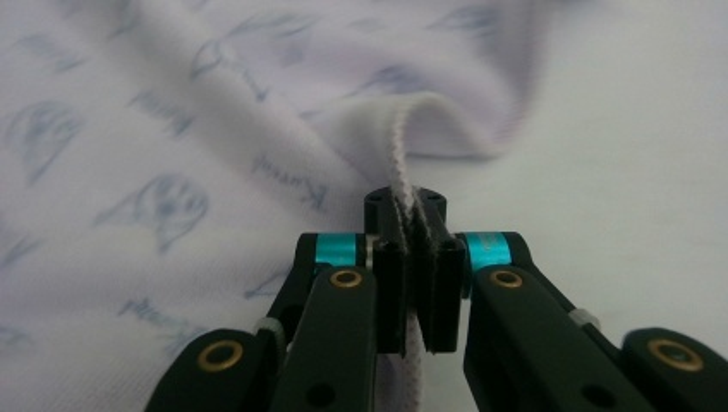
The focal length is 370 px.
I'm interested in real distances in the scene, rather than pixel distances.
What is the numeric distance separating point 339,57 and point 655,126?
0.464ft

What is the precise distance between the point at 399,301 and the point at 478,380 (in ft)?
0.070

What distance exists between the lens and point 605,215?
0.151 metres

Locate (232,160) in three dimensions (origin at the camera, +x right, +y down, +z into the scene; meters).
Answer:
(-0.049, -0.017, 0.141)

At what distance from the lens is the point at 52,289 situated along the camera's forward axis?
0.116 meters

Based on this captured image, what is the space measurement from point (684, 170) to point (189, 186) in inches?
7.74

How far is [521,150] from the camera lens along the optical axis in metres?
0.162

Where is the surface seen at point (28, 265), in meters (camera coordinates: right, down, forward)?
(-0.107, 0.019, 0.118)

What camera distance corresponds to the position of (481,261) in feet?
0.265

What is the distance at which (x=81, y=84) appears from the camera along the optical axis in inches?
6.05

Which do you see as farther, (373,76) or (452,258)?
(373,76)

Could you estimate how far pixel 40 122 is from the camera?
144 millimetres

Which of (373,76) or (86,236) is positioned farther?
(373,76)

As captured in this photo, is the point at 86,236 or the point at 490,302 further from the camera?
the point at 86,236

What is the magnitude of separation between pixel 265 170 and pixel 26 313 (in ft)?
0.278

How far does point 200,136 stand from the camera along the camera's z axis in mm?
144

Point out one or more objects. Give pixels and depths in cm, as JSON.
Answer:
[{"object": "towel", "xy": [172, 129], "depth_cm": 14.5}]

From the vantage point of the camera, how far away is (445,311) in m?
0.080
